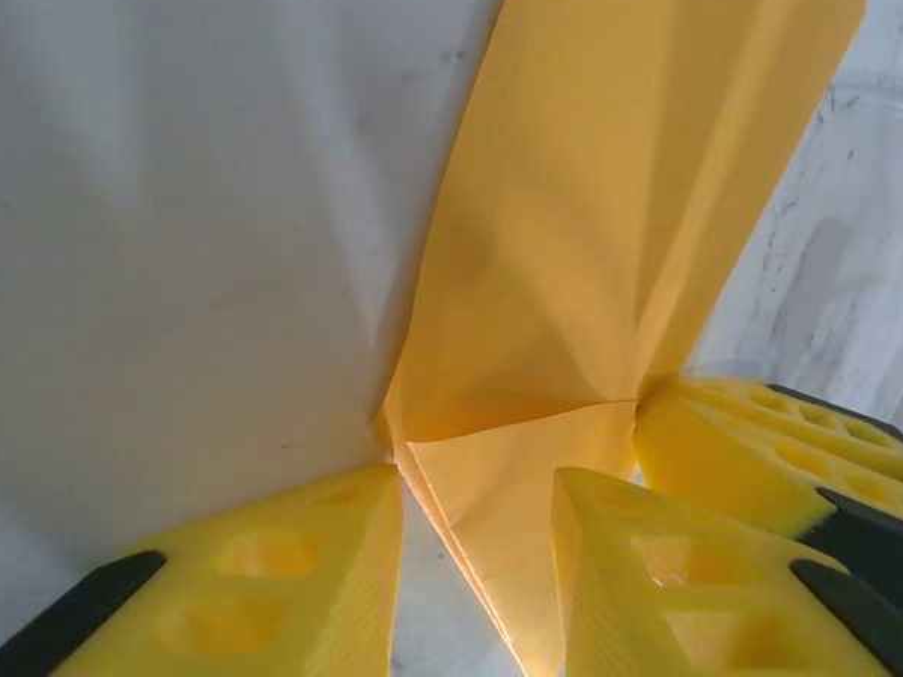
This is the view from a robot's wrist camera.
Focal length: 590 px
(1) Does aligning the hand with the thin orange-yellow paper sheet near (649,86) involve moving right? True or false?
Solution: True
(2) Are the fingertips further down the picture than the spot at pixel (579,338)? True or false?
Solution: True
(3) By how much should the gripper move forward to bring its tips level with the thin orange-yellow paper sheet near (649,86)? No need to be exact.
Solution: ~4 centimeters
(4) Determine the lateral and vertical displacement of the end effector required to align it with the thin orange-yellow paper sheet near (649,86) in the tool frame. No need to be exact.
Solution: Right 3 centimeters and up 6 centimeters
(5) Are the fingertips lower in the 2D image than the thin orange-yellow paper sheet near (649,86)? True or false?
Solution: True
